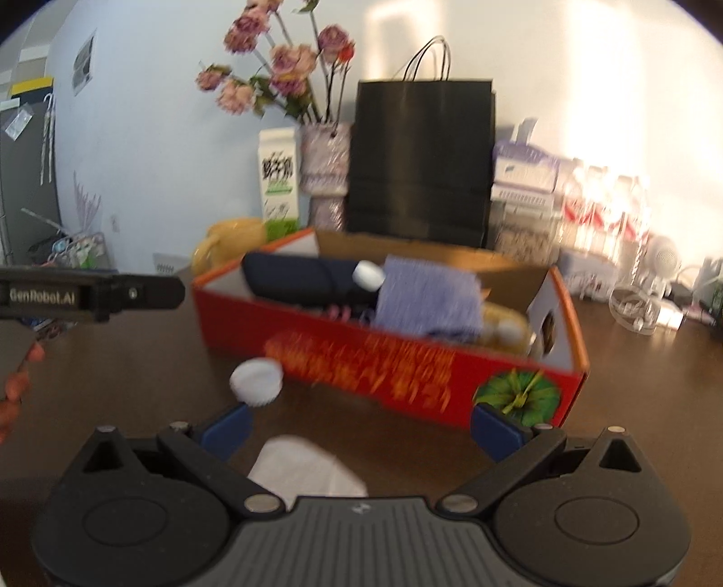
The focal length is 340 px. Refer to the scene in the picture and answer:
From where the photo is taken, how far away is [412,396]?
0.769 ft

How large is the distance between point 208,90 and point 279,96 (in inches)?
6.55

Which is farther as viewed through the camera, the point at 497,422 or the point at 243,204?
the point at 243,204

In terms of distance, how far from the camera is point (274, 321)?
0.830 feet

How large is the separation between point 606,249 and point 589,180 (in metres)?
0.13

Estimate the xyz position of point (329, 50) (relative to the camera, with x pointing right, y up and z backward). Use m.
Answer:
(-0.056, 0.456, -0.416)

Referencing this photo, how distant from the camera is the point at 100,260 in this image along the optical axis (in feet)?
4.44

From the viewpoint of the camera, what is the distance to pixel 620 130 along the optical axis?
1.330ft

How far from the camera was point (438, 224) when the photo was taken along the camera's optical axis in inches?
21.85

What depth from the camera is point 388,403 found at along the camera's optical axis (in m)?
0.25

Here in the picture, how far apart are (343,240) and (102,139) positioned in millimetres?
1615

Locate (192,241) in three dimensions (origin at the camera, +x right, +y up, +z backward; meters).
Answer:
(-0.593, 0.293, -1.038)

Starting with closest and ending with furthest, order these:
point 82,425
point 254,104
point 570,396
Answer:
1. point 570,396
2. point 82,425
3. point 254,104

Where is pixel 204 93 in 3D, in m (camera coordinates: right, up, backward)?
(-0.485, 0.712, -0.758)

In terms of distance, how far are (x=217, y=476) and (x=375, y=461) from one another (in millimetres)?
161

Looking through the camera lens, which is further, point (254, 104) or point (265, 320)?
point (254, 104)

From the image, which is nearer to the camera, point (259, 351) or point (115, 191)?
point (259, 351)

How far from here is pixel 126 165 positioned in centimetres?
105.5

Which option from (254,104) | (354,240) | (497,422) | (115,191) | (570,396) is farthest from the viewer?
(115,191)

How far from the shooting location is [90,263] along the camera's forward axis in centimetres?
125.1

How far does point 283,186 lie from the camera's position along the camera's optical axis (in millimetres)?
600

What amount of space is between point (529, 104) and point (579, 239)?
0.895ft

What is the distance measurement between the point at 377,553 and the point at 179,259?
1.30 meters
